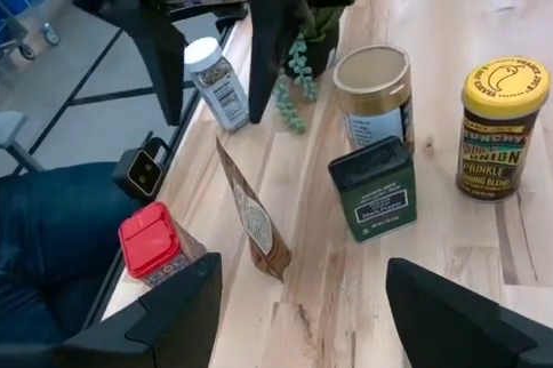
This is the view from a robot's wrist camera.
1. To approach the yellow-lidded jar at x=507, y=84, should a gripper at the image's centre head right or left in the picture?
Right.
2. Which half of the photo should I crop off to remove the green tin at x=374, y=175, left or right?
Right.
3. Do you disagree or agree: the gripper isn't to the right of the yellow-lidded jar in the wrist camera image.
Agree.
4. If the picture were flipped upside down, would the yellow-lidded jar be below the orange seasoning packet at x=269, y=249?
Yes.
